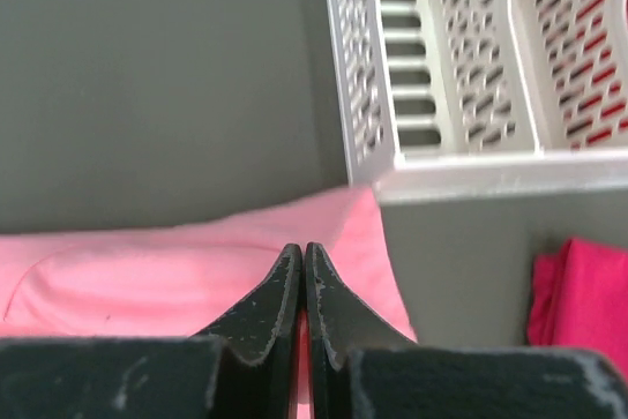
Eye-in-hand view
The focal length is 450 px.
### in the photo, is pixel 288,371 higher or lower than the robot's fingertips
Lower.

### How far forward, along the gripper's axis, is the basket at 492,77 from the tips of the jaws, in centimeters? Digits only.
15.9

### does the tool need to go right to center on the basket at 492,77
Yes.

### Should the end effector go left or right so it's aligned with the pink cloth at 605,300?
right

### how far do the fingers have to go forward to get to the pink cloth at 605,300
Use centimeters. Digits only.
5.2

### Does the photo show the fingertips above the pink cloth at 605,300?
Yes.

